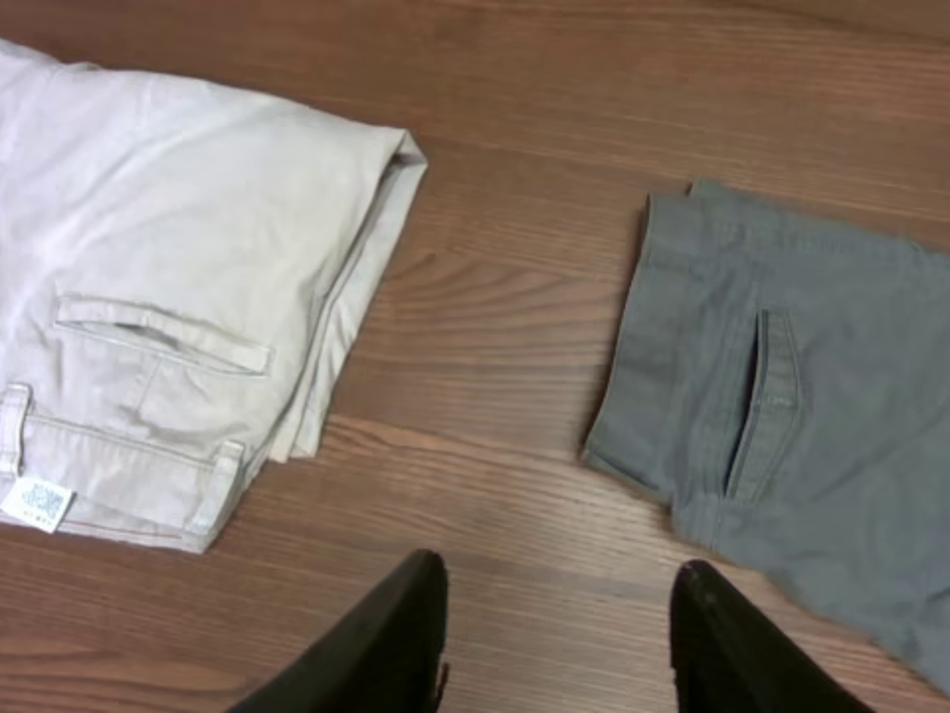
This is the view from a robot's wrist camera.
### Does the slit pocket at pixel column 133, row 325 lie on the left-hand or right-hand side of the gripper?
left

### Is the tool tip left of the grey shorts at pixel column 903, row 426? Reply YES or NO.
YES.

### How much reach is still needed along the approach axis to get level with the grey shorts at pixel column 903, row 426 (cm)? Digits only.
27.6

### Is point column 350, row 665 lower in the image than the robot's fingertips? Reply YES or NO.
YES.

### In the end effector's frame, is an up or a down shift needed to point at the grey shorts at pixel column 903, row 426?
down

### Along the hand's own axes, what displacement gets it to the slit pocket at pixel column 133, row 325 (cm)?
left: 26.3; down: 8.1; forward: 28.7

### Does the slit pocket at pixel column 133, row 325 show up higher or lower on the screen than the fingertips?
Higher.

